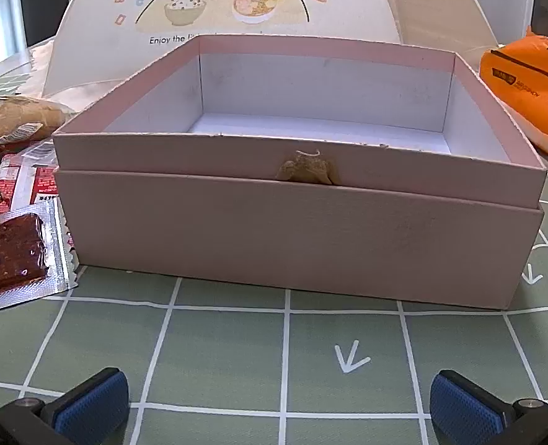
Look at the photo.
Query: Which object lies further away from the lens, the point at 375,46 or the point at 114,255? Reply in plain English.
Result: The point at 375,46.
Query: How far from the camera would you say the point at 291,204 is in m? Roughly is fine. Reply in plain English.
Result: The camera is 0.17 m from the point at 291,204.
Query: How much distance lies between the point at 343,156 and the point at 427,237, point to point in m? Roughly is fine. Reply in plain English.
Result: Looks like 0.05 m.
Query: Given 0.23 m, is the point at 195,44 nearer the camera than that? Yes or no?
Result: no
Query: Distance of the point at 427,237 from the lens in m? Roughly is fine. Reply in plain English.
Result: Roughly 0.17 m.
Query: Can you measure the point at 375,46 to the point at 114,255 in m? Roughly is fine. Reply in plain English.
Result: 0.24 m
Query: From where this photo was taken, how far away is the point at 340,204 in m? Roughly is fine. Reply in plain English.
Result: It's about 0.17 m away.
